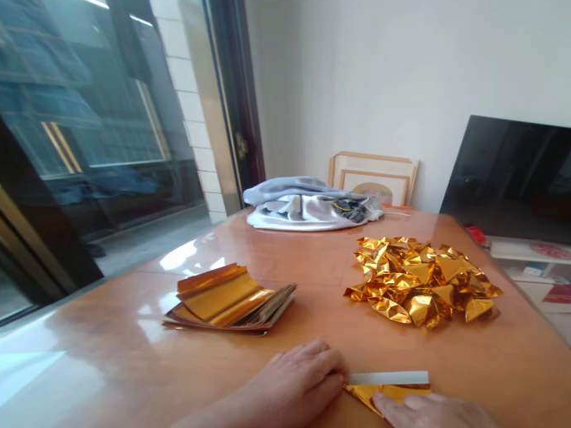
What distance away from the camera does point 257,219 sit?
932 mm

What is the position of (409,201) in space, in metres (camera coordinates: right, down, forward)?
(0.691, -0.123, 1.466)

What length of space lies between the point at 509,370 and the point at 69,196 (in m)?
1.37

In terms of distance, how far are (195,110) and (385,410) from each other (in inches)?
61.70

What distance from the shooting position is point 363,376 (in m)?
0.27

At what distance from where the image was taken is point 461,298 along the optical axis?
0.38m

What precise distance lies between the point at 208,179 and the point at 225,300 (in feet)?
4.18

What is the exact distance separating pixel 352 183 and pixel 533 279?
130.1 cm

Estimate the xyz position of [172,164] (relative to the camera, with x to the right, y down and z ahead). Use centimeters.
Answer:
(-62.2, -36.5, 208.8)

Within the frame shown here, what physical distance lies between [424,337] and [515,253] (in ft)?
4.13

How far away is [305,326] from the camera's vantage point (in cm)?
39.9

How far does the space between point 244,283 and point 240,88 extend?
1.19 m

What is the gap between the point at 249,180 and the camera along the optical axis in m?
1.52

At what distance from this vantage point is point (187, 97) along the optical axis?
4.777ft

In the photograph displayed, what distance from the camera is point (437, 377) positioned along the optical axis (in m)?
0.25

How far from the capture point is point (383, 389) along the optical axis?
0.25 m

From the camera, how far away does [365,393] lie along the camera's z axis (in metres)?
0.25

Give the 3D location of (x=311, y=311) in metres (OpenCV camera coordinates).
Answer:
(0.035, 0.215, 0.437)
